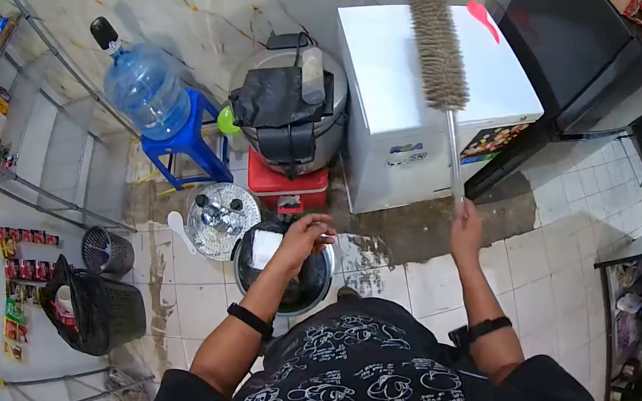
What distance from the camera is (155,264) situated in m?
1.43

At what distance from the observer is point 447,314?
114.3 centimetres

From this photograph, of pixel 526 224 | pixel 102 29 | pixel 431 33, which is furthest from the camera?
pixel 526 224

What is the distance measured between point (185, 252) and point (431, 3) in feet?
4.96

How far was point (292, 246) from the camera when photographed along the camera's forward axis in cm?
49.8

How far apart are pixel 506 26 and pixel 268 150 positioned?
36.13 inches

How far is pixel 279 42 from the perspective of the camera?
90.1cm

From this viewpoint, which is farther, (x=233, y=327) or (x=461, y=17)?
(x=461, y=17)

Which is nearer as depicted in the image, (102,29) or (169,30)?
(102,29)

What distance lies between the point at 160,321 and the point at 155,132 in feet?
3.31

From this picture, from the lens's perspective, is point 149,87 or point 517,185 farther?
point 517,185

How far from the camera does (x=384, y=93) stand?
0.68 m

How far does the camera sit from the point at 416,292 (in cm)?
129.8

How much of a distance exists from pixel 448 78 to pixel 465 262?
35.9 cm

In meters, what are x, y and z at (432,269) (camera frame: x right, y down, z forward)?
(0.496, 0.321, 1.268)

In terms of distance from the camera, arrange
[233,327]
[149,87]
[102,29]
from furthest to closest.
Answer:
[149,87], [102,29], [233,327]

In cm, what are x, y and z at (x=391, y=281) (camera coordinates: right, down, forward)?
(33.2, 39.9, 138.7)

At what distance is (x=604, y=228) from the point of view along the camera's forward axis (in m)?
1.38

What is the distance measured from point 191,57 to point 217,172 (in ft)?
1.91

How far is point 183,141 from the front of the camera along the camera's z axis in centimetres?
120.4

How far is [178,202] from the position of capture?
1.52 m

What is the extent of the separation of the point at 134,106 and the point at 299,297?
0.92 m

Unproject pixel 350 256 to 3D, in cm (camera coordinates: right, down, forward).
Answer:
(13.9, 27.2, 143.2)
